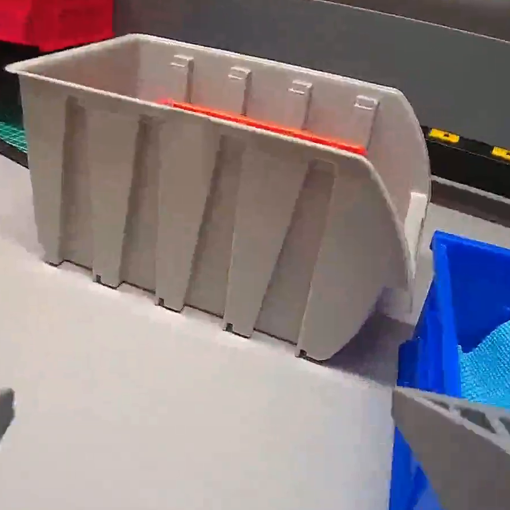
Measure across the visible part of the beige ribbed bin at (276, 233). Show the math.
Real size ≈ 17.5 cm
Opposite edges: (181, 309), (238, 55)
Size in the image = √((238 - 181)² + (309 - 55)²) = 260 px
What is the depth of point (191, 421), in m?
0.274
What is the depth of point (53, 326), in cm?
31.7
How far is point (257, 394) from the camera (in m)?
0.297
